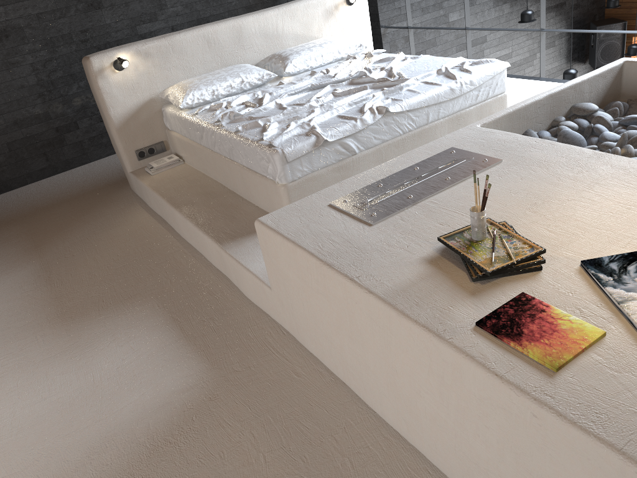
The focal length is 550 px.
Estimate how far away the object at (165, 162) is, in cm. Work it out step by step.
Endpoints: (150, 168), (178, 157)
True size ≈ 24.6 cm
Size in the image = sqrt((178 - 150)^2 + (168 - 157)^2) = 30 px
Depth = focal length * true size / size in the image = 550 * 24.6 / 30 = 451.0 cm
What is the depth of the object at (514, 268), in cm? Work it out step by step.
Endpoints: (469, 276), (516, 232)
True size ≈ 20.6 cm
Size in the image = sqrt((516 - 469)^2 + (276 - 232)^2) = 64 px
Depth = focal length * true size / size in the image = 550 * 20.6 / 64 = 177.0 cm
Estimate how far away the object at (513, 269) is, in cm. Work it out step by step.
Endpoints: (467, 273), (515, 230)
True size ≈ 20.5 cm
Size in the image = sqrt((515 - 467)^2 + (273 - 230)^2) = 64 px
Depth = focal length * true size / size in the image = 550 * 20.5 / 64 = 176.2 cm
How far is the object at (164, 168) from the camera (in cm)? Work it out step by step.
Endpoints: (145, 170), (184, 161)
True size ≈ 31.4 cm
Size in the image = sqrt((184 - 145)^2 + (170 - 161)^2) = 40 px
Depth = focal length * true size / size in the image = 550 * 31.4 / 40 = 431.8 cm
